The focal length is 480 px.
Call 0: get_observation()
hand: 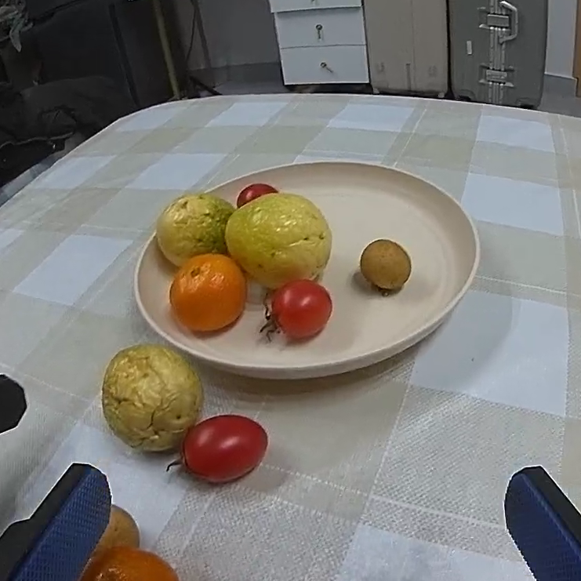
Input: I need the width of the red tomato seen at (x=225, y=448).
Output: approximately 1.4 in
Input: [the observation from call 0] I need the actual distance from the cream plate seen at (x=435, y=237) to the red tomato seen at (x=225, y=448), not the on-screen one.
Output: approximately 7.4 in
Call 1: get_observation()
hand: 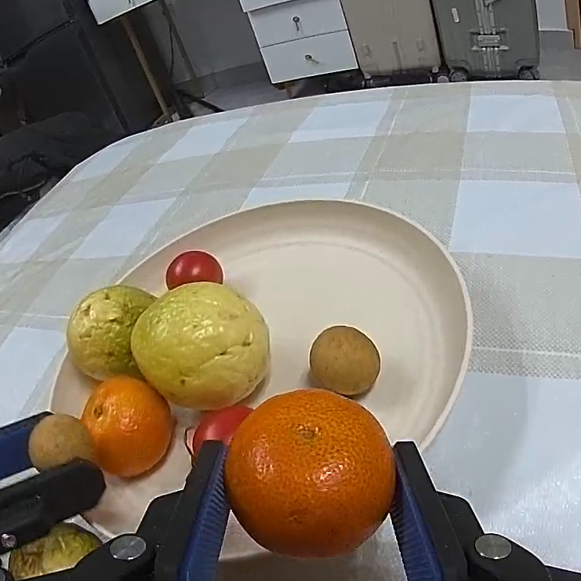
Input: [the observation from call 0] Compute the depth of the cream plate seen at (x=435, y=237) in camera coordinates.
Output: approximately 11.5 in
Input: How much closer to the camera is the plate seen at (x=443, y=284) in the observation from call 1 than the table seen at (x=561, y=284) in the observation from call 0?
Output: 2.2 in
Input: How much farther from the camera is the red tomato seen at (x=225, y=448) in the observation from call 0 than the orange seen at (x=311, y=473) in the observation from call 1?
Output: 3.4 in
